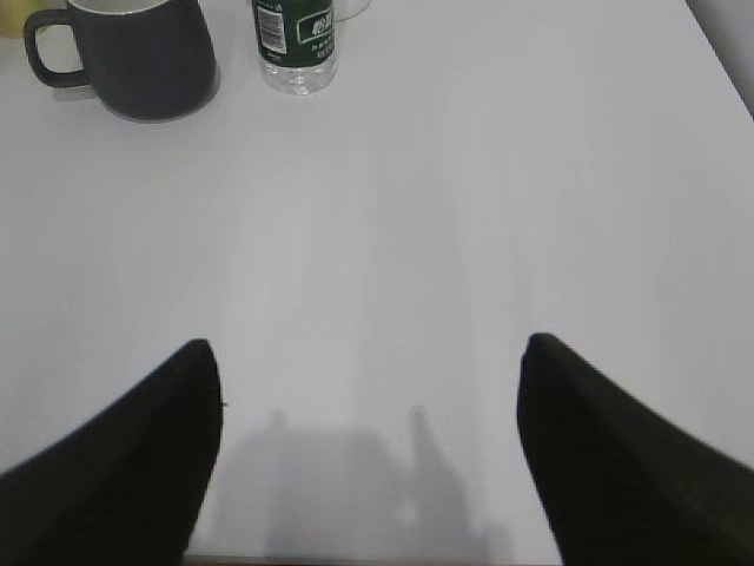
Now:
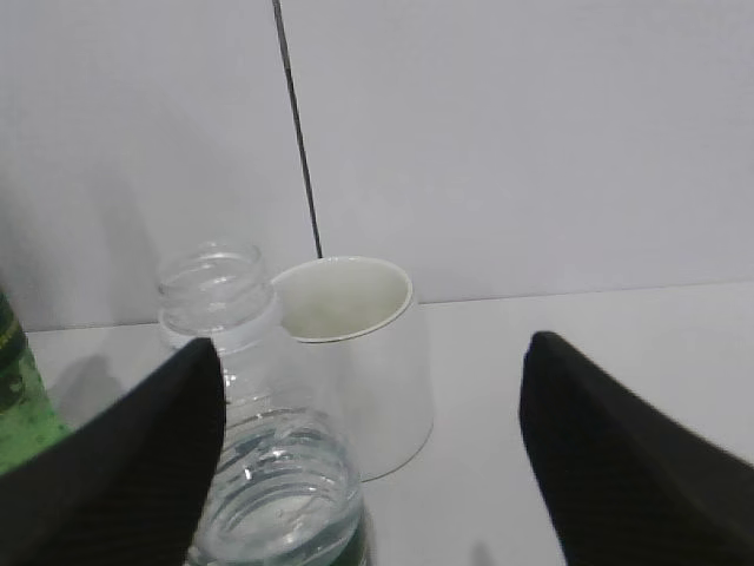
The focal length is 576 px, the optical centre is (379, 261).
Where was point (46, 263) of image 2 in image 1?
out of view
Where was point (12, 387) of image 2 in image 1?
out of view
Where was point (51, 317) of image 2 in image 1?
out of view
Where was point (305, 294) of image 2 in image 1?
out of view
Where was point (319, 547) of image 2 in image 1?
out of view
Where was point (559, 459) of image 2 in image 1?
on the gripper
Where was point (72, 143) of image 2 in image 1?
out of view
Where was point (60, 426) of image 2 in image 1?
out of view
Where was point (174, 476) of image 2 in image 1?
on the gripper
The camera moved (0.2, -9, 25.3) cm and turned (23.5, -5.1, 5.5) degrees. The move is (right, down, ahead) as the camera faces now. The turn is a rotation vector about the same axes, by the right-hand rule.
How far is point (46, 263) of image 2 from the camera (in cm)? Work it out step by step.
In image 1: out of view, so can't triangulate
Depth by eye ≈ 43.6 cm
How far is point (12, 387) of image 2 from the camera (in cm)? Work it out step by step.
In image 1: out of view, so can't triangulate
Depth by eye ≈ 25.0 cm
